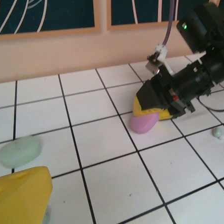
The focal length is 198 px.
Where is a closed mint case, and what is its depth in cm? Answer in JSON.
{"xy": [20, 150], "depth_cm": 30.8}
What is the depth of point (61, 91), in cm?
46.8
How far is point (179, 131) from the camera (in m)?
0.398
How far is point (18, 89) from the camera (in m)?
0.462
